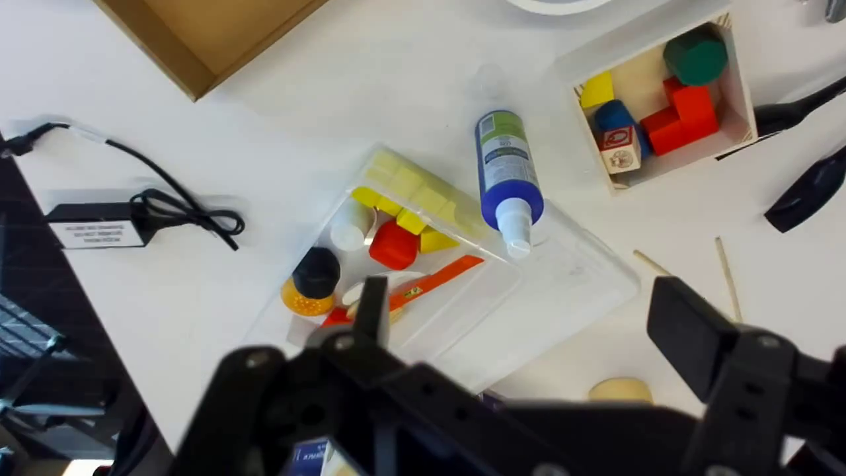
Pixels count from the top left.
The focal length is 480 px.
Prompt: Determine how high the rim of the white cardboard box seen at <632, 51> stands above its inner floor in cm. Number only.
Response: 6.0

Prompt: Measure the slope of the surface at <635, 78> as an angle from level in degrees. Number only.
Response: 2

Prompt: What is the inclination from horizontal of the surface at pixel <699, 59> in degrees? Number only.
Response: 4

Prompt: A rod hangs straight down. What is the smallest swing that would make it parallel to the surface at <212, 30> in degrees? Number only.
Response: 89

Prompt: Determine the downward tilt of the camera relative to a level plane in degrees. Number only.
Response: 51

